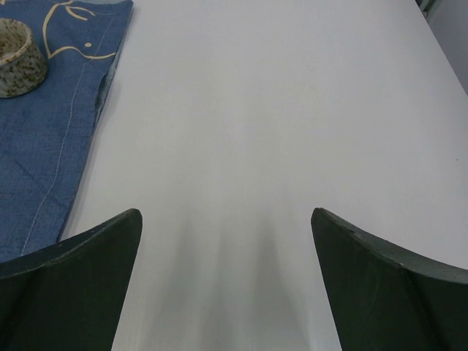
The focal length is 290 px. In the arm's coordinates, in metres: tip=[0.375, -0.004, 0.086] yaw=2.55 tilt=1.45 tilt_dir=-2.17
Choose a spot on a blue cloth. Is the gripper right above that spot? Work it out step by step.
Blue cloth: pixel (47, 124)
Spot straight below the gripper: (225, 259)
Error right in the picture ≈ -0.160 m
Error up in the picture ≈ 0.114 m
Picture right, in the arm's axes = (cos(yaw), sin(yaw)) = (cos(2.55), sin(2.55)) = (-0.830, 0.558)
Picture up, in the arm's axes = (-sin(yaw), cos(yaw)) = (-0.558, -0.830)
Move = error right · picture right + error up · picture up = -0.160 · (-0.830, 0.558) + 0.114 · (-0.558, -0.830) = (0.069, -0.184) m
New position = tip + move = (0.375, -0.004) + (0.069, -0.184) = (0.444, -0.188) m
Length of the move = √(0.069² + (-0.184)²) = 0.197 m
Lined up (within 0.02 m)? 0.197 ≥ 0.02, so no
